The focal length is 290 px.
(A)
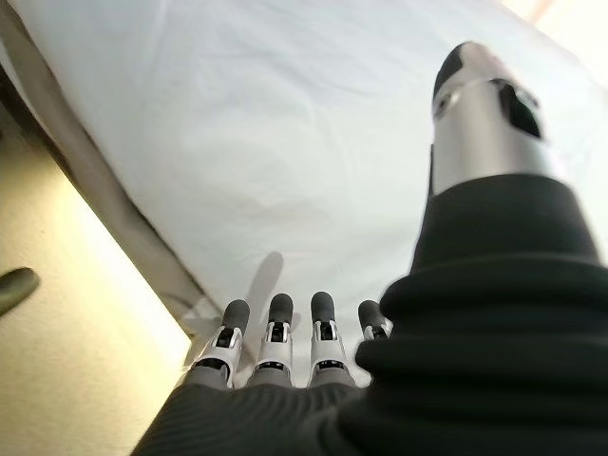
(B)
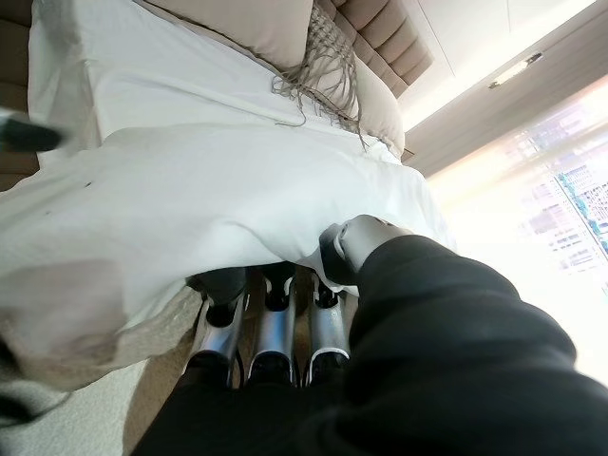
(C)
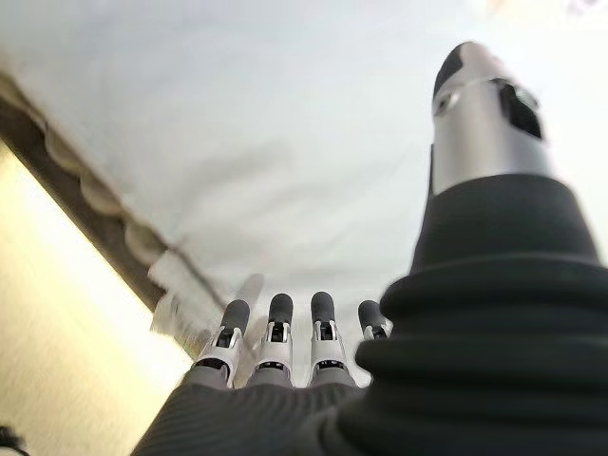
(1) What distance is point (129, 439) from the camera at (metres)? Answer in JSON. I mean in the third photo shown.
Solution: {"answer_m": 0.368}
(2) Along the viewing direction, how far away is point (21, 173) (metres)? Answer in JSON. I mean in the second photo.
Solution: {"answer_m": 0.495}
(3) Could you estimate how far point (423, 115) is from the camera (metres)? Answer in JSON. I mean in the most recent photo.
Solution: {"answer_m": 0.261}
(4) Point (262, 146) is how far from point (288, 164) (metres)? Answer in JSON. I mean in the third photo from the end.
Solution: {"answer_m": 0.029}
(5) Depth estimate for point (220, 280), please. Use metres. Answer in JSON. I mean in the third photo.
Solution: {"answer_m": 0.274}
